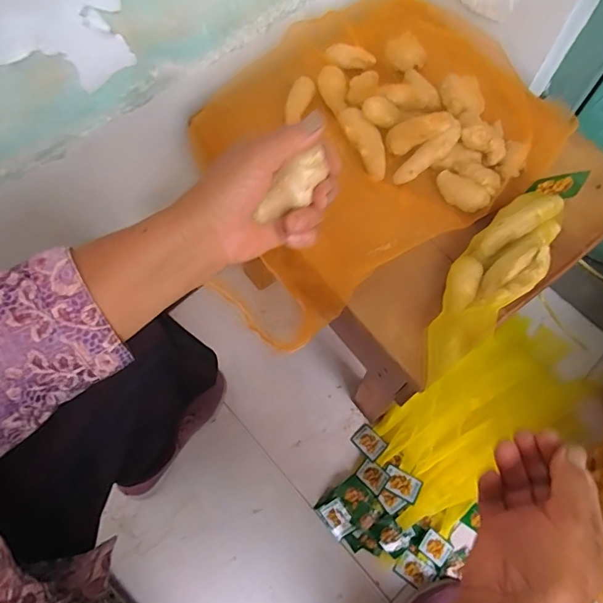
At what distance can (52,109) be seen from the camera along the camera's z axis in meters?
0.484

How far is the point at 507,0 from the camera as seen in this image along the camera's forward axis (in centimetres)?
57.7

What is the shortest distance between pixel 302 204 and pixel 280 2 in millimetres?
390

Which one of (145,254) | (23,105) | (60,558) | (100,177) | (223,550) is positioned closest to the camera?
(145,254)

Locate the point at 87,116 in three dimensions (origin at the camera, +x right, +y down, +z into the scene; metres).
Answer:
(-0.236, -0.203, 0.513)

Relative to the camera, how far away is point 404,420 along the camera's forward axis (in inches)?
30.86

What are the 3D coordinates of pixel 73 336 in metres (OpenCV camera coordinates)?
(-0.150, 0.023, 0.305)

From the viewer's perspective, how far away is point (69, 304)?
301 mm

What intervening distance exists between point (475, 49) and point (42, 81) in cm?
48.0

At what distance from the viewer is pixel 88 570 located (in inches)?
15.92

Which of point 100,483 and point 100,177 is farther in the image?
point 100,177

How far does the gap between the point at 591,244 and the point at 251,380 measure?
567mm

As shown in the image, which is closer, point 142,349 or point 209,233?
point 209,233

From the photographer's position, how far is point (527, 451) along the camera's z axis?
0.326 m

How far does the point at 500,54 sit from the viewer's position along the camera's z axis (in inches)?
21.78

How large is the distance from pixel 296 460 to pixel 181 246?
57.1 cm

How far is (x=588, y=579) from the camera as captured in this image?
0.844 ft

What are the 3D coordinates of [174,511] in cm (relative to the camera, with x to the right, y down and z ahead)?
(-21.0, 34.6, 76.7)

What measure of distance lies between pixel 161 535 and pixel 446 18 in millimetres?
846

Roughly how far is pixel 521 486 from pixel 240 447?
55.5 centimetres

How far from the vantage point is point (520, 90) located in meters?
0.550

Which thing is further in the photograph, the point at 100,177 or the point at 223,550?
the point at 223,550

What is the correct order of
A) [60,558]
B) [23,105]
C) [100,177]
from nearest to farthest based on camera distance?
[60,558]
[23,105]
[100,177]
